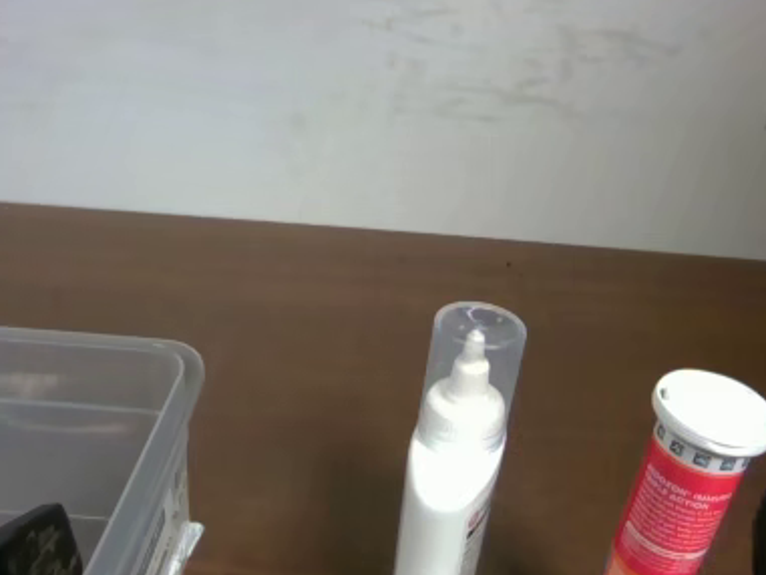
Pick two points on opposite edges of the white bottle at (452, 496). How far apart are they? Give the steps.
True size ≈ 2.9 cm
Endpoints: (405, 486), (487, 505)
Size in pixels = √((487 − 405)² + (505 − 486)²) = 84 px
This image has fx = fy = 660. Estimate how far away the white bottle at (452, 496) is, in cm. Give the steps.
Distance = focal length × true size ÷ size in pixels = 660 × 2.9 ÷ 84 = 22.8 cm
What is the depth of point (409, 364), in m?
0.43
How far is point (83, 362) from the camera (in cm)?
26.3
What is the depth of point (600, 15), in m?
0.53
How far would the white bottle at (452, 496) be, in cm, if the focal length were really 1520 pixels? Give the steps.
Distance = focal length × true size ÷ size in pixels = 1520 × 2.9 ÷ 84 = 52.5 cm
